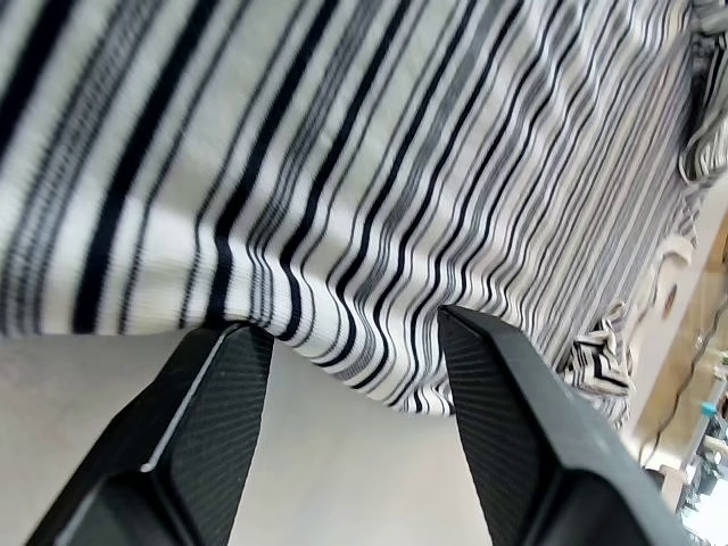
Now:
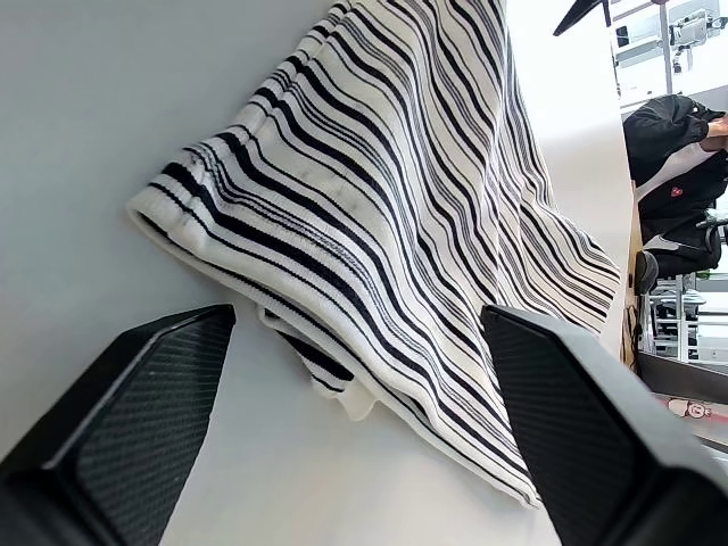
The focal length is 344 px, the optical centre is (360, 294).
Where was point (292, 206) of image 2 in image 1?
moved
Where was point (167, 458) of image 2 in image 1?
on the gripper
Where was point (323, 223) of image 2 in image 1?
moved
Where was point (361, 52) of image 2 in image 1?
out of view
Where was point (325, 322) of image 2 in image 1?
moved
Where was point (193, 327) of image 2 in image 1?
on the gripper
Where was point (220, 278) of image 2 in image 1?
moved
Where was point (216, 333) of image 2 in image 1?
on the gripper
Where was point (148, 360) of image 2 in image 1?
on the gripper
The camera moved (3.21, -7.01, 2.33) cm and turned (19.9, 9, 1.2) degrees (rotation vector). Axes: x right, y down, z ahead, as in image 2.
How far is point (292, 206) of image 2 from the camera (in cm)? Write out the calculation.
Match in image 1: it moved, so can't triangulate
Depth by eye ~ 9.4 cm
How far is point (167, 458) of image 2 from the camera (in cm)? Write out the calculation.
Match in image 1: it moves with the camera, so can't triangulate
Depth by eye ~ 7.0 cm
